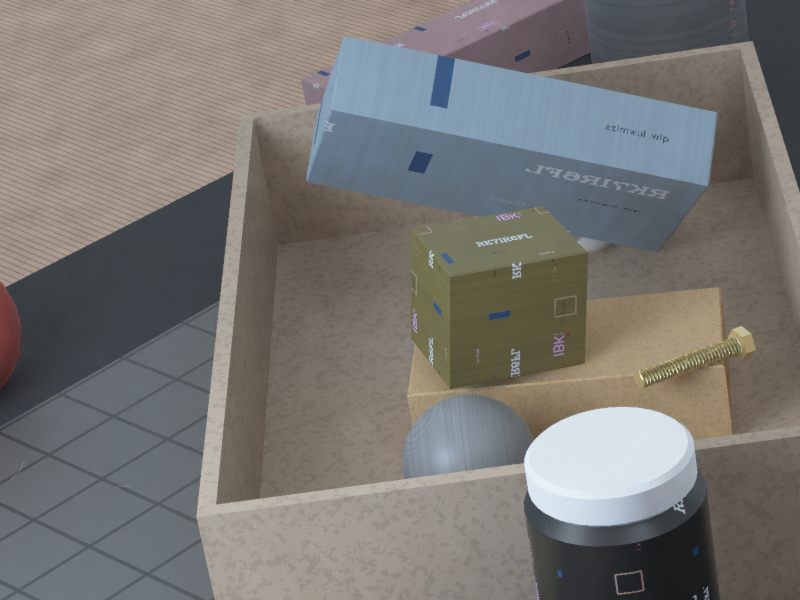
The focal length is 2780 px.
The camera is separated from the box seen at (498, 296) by 1.17 m.
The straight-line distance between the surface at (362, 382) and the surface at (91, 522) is 0.15 m.
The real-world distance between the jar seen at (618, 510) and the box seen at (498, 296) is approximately 0.21 m.
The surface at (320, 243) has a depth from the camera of 1.43 m.
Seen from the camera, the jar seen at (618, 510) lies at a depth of 0.98 m.
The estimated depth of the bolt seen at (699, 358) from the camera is 1.18 m.
